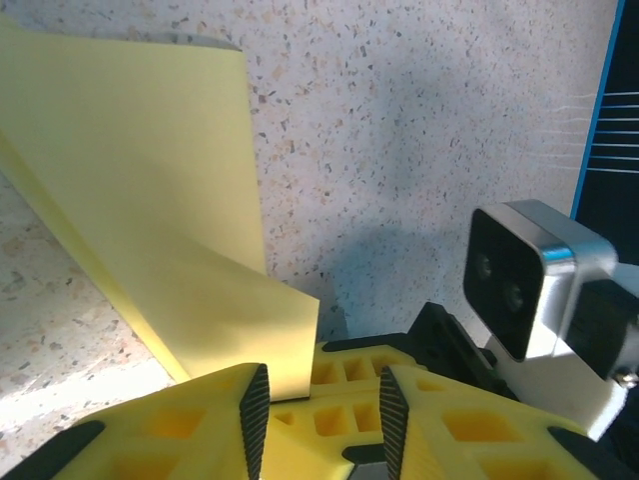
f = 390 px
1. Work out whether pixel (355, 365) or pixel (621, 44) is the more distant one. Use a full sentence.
Between pixel (355, 365) and pixel (621, 44), the more distant from the lens is pixel (621, 44).
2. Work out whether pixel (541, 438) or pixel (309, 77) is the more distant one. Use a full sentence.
Between pixel (541, 438) and pixel (309, 77), the more distant from the lens is pixel (309, 77).
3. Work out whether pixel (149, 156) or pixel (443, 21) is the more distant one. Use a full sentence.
Between pixel (149, 156) and pixel (443, 21), the more distant from the lens is pixel (443, 21).
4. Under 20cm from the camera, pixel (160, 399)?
yes
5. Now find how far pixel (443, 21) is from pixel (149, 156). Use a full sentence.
The actual distance between pixel (149, 156) and pixel (443, 21) is close to 17.5cm.
